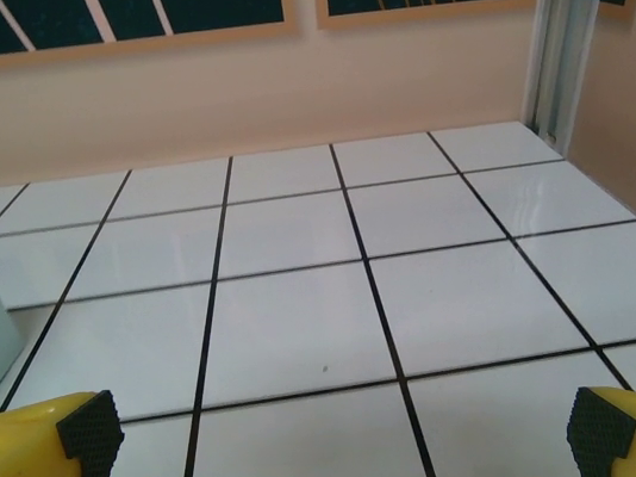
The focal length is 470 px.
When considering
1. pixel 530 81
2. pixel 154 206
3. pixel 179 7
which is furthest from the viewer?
pixel 530 81

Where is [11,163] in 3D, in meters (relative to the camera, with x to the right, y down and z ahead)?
(-0.316, -0.077, 0.491)

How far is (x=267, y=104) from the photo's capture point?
0.485 metres

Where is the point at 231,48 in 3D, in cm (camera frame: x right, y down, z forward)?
(-8.3, -18.3, 45.5)

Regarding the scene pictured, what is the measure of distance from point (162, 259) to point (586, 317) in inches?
10.66

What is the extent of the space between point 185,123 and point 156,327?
0.896 feet

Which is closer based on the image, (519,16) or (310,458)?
(310,458)

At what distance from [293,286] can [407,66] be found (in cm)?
29.6

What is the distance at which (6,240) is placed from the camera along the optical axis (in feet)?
1.247

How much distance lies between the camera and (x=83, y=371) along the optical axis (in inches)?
10.03

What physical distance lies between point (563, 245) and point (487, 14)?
10.84 inches

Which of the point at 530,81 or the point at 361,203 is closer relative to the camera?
the point at 361,203

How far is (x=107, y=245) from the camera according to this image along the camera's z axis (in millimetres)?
359

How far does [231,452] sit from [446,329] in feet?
0.409

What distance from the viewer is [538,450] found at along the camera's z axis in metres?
0.190

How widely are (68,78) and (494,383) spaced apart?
45.8 cm

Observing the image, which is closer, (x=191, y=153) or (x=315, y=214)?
(x=315, y=214)

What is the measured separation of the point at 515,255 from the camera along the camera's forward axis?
0.298 meters

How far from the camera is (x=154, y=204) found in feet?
1.328

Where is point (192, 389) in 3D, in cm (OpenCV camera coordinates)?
(-6.3, 7.6, 23.7)

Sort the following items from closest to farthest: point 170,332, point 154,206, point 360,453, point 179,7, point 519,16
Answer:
1. point 360,453
2. point 170,332
3. point 154,206
4. point 179,7
5. point 519,16

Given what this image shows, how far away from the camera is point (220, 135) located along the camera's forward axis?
0.496 metres

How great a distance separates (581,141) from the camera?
478 mm
